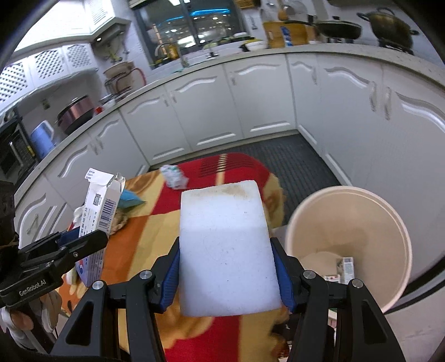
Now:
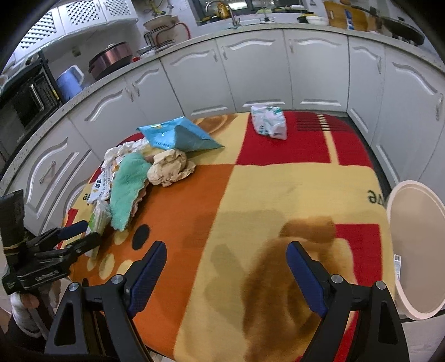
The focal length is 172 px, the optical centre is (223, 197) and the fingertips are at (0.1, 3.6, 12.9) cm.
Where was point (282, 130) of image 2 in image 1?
[180, 182]
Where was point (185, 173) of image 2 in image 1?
[121, 225]
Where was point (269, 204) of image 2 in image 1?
[165, 242]
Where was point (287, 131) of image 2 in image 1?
[188, 180]
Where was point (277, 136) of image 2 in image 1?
[178, 187]
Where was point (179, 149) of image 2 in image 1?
[115, 209]
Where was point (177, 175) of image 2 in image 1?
[116, 227]
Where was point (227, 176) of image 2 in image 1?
[143, 225]
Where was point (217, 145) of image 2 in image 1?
[141, 201]
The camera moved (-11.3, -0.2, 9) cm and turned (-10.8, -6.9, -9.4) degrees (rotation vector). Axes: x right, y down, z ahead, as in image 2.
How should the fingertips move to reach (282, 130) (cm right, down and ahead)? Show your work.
Same point in image 1: (180, 182)
Lens distortion: too large to triangulate
Estimated depth ≈ 21.4 cm
Right of the camera ≈ 8.2 cm
Down from the camera ≈ -9.3 cm
Offset = (right, down, depth) - fingertips = (8.2, -9.3, 21.4) - (0.1, 3.6, 12.9) = (8.1, -12.9, 8.5) cm
Between the fingers? no
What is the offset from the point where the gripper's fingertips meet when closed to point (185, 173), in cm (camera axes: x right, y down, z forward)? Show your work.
Same point in image 1: (121, 225)
Lens distortion: too large to triangulate
Estimated depth ≈ 21.5 cm
Right of the camera = (x - centre x) * depth / focal length = (185 - 223) * 21.5 / 172 = -4.8 cm
Down from the camera = (y - centre y) * depth / focal length = (173 - 197) * 21.5 / 172 = -3.0 cm
Offset = (right, down, depth) - fingertips = (-4.8, -3.0, 21.5) - (0.1, 3.6, 12.9) = (-4.9, -6.6, 8.6) cm
Between the fingers? no
